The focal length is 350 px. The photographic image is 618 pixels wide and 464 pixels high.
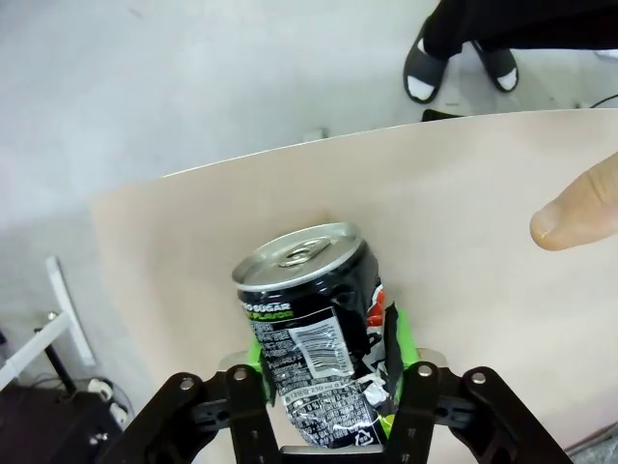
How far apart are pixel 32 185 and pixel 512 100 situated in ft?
5.63

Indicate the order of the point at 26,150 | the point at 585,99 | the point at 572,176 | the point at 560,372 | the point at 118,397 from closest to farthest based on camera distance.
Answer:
the point at 572,176
the point at 560,372
the point at 585,99
the point at 26,150
the point at 118,397

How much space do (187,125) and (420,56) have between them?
697 millimetres

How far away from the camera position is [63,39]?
0.87 metres

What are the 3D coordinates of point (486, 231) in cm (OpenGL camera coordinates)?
(8.1, 0.3, -15.1)

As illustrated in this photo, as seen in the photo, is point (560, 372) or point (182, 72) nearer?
point (560, 372)

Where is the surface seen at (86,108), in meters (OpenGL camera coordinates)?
(-0.766, 0.433, -0.951)

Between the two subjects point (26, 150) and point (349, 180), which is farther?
point (26, 150)

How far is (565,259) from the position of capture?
0.15 metres

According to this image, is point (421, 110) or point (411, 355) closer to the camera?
point (411, 355)

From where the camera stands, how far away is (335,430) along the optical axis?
0.12m

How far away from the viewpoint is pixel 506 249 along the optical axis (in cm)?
15.3

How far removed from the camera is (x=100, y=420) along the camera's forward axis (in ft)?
3.65

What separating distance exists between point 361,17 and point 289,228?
96.6 cm

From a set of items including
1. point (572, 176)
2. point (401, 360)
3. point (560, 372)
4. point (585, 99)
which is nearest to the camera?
point (401, 360)

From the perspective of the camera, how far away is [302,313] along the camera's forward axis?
0.365ft

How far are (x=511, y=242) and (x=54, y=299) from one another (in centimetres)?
156.5

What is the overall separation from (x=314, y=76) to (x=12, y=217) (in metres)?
1.31

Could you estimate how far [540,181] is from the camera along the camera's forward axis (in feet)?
0.47

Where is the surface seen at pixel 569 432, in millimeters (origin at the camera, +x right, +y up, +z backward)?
(208, -158, -197)

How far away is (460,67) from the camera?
2.909 feet

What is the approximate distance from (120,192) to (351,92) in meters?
0.90

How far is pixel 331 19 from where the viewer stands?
2.865ft
